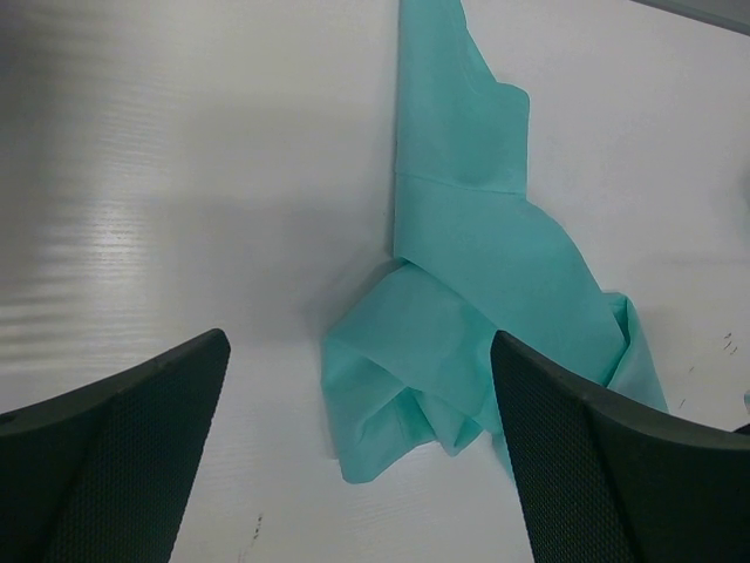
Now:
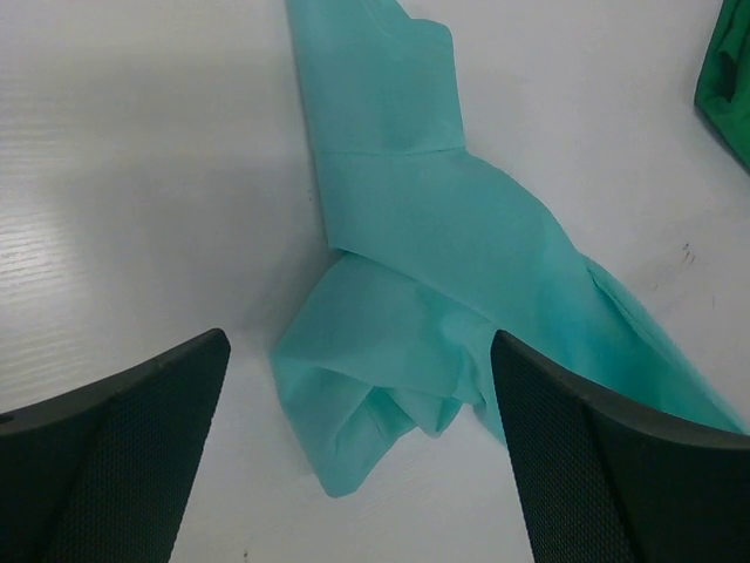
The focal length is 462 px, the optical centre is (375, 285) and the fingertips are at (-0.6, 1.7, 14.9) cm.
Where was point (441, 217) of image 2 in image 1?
[493, 248]
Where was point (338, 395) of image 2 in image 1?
[372, 388]
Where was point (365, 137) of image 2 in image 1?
[441, 169]
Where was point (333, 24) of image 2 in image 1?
[432, 77]
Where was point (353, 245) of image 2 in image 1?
[414, 257]
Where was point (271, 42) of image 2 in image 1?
[372, 96]
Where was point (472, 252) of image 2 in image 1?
[516, 285]
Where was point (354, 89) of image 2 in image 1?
[439, 130]
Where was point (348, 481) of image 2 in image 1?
[365, 471]
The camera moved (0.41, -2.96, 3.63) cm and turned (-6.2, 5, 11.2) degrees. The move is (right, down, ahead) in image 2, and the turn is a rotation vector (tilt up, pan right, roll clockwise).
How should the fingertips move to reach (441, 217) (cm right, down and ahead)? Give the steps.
Same point in image 1: (493, 248)
Lens distortion: small
With the camera's turn undone = (493, 248) rotated by (6.2, -5, -11.2) degrees = (438, 180)
Disparity in y = 180 - 217 = -37 px
Pixels from centre = 180 - 285 = -105 px
Depth = (focal length * move down - pixels from centre * move ahead) / disparity = (462 * (-2.96) - (-105) * 3.63) / (-37) = (-1367.52 - (-381.15)) / (-37) = -986.37 / (-37) = 26.7 cm
Right of the camera = (x - centre x) * depth / focal length = (441 - 375) * 26.7 / 462 = 3.8 cm
Down from the camera = (y - centre y) * depth / focal length = (217 - 285) * 26.7 / 462 = -3.9 cm
From the fingertips = (right, down, depth) - fingertips = (3.8, -3.9, 26.7) - (-0.6, 1.7, 14.9) = (4.4, -5.6, 11.8) cm
If I closed now, would that point be between the fingertips? no
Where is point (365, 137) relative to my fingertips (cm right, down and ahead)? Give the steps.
Same point in image 1: (441, 169)
Lens distortion: small
With the camera's turn undone = (441, 169) rotated by (6.2, -5, -11.2) degrees = (373, 108)
Disparity in y = 108 - 137 = -29 px
Pixels from centre = 108 - 285 = -177 px
Depth = (focal length * move down - pixels from centre * move ahead) / disparity = (462 * (-2.96) - (-177) * 3.63) / (-29) = (-1367.52 - (-642.51)) / (-29) = -725.01 / (-29) = 25.0 cm
Right of the camera = (x - centre x) * depth / focal length = (365 - 375) * 25.0 / 462 = -0.5 cm
Down from the camera = (y - centre y) * depth / focal length = (137 - 285) * 25.0 / 462 = -8.0 cm
From the fingertips = (right, down, depth) - fingertips = (-0.5, -8.0, 25.0) - (-0.6, 1.7, 14.9) = (0.1, -9.7, 10.1) cm
If I closed now, would that point be between the fingertips? no
